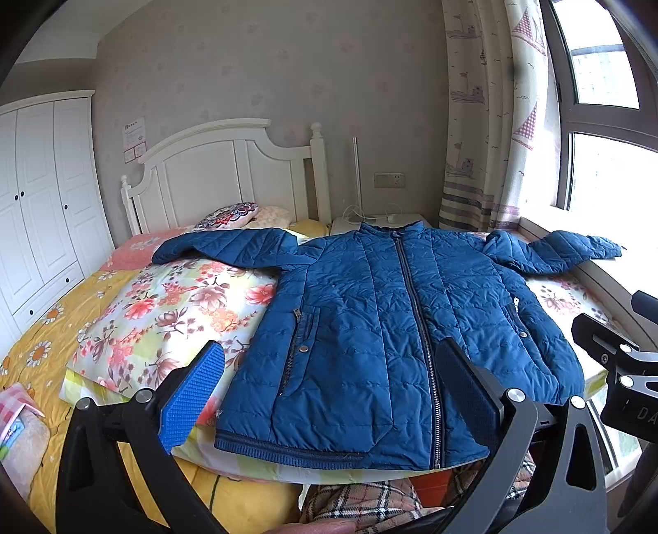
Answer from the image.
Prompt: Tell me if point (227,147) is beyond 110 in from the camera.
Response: No.

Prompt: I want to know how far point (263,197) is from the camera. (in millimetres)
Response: 1401 mm.

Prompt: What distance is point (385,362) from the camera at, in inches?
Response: 11.8 in.

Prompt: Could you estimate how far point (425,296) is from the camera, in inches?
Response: 16.5 in.

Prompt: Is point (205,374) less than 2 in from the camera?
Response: No.

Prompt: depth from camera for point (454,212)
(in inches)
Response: 42.4 in.

